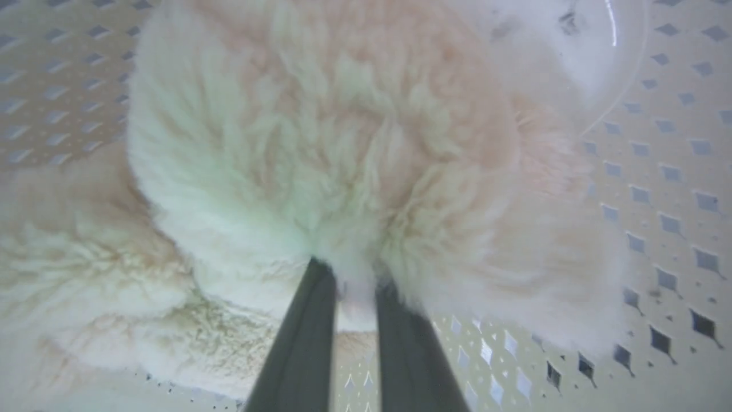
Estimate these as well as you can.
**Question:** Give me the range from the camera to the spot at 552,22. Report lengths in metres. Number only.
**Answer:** 0.118

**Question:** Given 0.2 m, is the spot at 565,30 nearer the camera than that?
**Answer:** yes

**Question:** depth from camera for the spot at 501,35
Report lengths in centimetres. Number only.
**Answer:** 12.4

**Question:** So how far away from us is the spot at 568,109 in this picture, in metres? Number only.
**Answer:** 0.133

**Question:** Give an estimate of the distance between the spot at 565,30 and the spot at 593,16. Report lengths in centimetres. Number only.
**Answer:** 1.1

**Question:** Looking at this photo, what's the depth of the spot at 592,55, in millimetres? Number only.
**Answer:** 120

